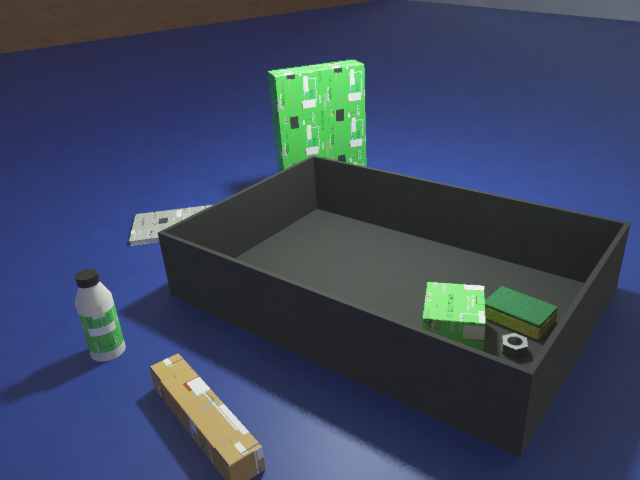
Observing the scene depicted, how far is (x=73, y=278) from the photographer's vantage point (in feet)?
3.47

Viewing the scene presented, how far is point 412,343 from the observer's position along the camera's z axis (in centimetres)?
68.2

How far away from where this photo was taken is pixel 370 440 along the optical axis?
68.6 centimetres

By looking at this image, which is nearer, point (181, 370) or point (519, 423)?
point (519, 423)

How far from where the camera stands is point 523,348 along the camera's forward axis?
0.79 metres

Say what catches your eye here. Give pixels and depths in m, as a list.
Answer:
- nut (514, 346): 0.789 m
- box (456, 312): 0.791 m

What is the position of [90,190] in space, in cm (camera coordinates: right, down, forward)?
(-55.8, -12.0, 142.5)

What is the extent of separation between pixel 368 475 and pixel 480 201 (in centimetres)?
53.0

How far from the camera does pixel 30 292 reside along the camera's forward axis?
1.02 m

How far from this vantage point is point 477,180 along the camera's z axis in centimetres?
134.1

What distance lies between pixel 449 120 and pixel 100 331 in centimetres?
125.7

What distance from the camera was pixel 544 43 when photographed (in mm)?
2685

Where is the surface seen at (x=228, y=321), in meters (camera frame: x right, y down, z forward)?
(-0.142, 0.126, 0.909)

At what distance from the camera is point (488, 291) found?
0.94m

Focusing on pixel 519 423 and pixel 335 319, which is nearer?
pixel 519 423

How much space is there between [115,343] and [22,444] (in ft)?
0.58

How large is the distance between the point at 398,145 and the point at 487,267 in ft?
2.16
